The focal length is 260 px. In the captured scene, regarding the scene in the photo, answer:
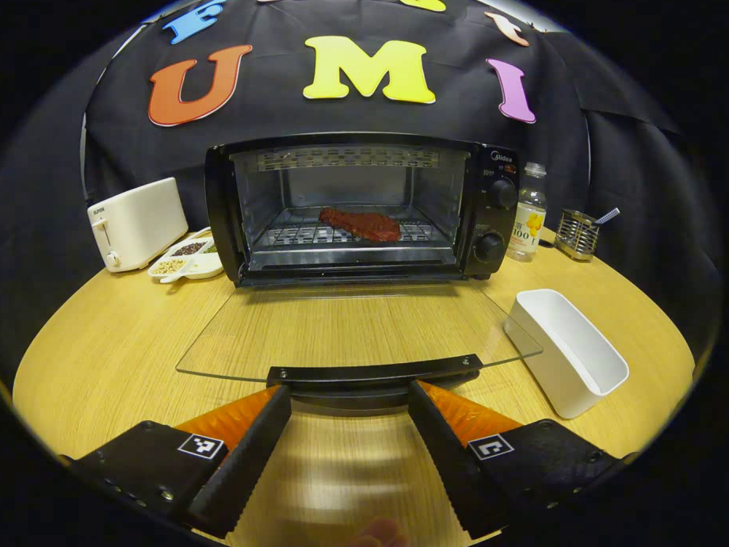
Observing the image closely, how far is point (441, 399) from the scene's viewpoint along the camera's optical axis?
113 mm

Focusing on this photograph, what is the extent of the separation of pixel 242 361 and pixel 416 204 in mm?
376

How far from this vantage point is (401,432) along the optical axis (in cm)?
13.4

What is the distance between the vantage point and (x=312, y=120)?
46.4 cm

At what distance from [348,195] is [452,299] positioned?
11.33 inches

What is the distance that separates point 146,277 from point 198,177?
1.031 feet

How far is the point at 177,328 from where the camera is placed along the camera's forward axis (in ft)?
0.69

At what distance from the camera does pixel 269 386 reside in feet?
0.44

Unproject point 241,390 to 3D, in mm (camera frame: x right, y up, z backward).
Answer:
(-93, -100, -156)

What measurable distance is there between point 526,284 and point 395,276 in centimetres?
19.2

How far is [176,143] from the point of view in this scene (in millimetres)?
409

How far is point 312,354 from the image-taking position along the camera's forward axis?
0.647ft

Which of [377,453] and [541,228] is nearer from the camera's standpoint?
[377,453]

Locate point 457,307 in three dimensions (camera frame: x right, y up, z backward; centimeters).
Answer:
(10.1, -4.2, -25.9)

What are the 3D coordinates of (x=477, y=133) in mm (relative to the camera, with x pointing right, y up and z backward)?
(296, 413, -516)

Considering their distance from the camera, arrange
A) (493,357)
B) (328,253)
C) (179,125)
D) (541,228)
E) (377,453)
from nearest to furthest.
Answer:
1. (377,453)
2. (493,357)
3. (328,253)
4. (541,228)
5. (179,125)

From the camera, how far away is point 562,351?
0.14 m

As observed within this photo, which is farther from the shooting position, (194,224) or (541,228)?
(194,224)

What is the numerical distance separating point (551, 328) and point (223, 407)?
29.5cm

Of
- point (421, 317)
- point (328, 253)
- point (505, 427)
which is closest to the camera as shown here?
point (505, 427)

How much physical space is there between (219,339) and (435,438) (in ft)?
0.68

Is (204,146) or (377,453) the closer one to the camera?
(377,453)

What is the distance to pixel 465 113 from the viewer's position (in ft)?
1.60
